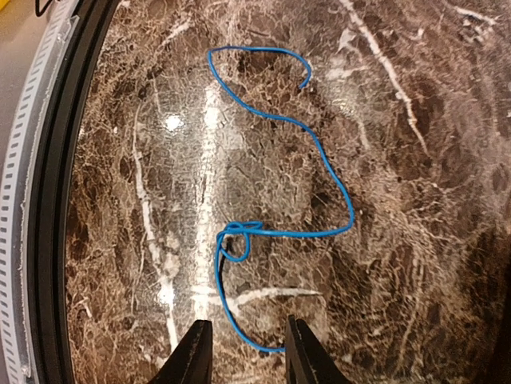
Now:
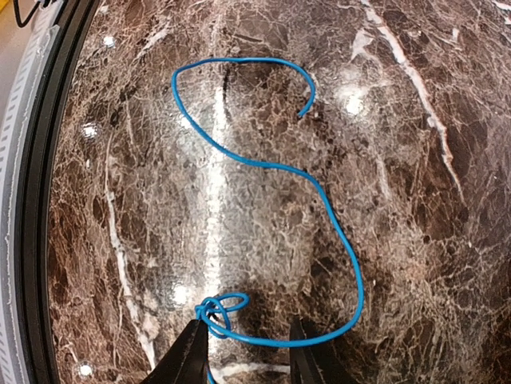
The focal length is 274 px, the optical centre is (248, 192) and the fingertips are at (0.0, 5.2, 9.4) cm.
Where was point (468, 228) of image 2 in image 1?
[432, 172]
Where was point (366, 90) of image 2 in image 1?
[349, 73]
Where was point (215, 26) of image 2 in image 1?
[230, 22]
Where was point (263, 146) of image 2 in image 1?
[271, 112]
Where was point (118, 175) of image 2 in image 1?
[146, 137]
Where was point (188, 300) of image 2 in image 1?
[208, 236]
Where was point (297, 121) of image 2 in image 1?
[297, 93]
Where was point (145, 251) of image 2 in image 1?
[170, 198]
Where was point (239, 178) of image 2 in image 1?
[252, 134]
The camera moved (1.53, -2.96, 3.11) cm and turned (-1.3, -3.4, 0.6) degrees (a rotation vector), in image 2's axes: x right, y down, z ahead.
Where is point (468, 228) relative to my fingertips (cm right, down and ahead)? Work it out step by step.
In image 1: (432, 172)
Lens distortion: too large to triangulate
Depth by eye ≈ 8.9 cm
Right of the camera ≈ 9.3 cm
Down from the camera ≈ 1.5 cm
Offset = (right, down, depth) − fingertips = (9.3, 1.5, 8.9) − (0.0, 5.2, 9.4) = (9.3, -3.7, -0.5) cm
If I closed now, would that point be between the fingertips? no
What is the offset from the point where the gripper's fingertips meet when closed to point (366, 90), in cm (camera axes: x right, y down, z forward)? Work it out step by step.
In image 1: (349, 73)
Lens distortion: too large to triangulate
Depth by eye ≈ 10.9 cm
Right of the camera ≈ 5.3 cm
Down from the camera ≈ -4.5 cm
Offset = (right, down, depth) − fingertips = (5.3, -4.5, 10.9) − (0.0, 5.2, 9.4) = (5.3, -9.7, 1.5) cm
If I closed now, would that point be between the fingertips? no
